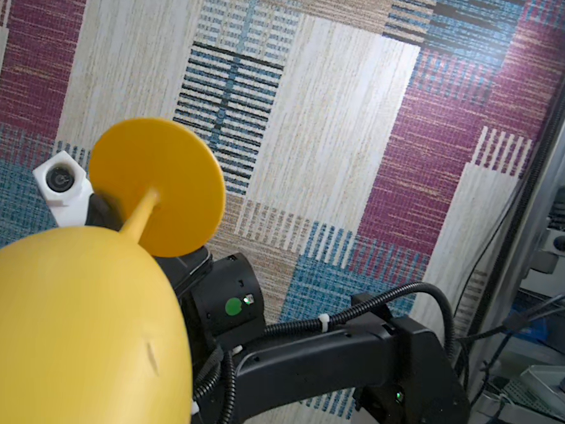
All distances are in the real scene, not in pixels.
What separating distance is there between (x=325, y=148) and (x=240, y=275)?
0.446 m

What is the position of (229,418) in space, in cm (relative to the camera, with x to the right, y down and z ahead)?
(-4.7, 16.3, 35.0)

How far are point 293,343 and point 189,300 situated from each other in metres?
0.112

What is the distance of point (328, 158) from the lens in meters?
0.770

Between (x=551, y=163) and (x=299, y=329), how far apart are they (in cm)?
58.1

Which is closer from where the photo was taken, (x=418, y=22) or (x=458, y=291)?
(x=418, y=22)

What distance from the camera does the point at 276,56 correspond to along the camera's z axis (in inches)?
28.88

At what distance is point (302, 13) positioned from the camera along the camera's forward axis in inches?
28.88

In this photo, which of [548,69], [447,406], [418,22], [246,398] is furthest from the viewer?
[548,69]

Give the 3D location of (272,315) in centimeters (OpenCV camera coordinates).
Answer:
(-2.6, 17.8, 78.7)

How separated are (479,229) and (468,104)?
19.8 cm

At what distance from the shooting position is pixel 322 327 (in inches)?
17.08

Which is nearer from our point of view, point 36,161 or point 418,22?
point 36,161

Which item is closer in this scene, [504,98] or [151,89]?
[151,89]

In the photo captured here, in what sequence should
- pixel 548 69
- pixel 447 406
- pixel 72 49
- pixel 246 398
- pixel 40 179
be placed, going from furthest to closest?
pixel 548 69 → pixel 72 49 → pixel 447 406 → pixel 246 398 → pixel 40 179

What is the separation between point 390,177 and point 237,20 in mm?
361

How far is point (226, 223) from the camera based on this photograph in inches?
29.59

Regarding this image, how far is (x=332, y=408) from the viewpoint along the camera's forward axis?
0.822 metres

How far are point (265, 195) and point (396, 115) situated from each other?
0.813 ft

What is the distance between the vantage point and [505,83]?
81.6 cm

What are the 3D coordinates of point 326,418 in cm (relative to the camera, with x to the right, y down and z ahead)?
(7.1, 35.9, 82.2)

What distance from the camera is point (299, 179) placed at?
76.5 cm

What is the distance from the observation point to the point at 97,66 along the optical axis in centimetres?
68.5
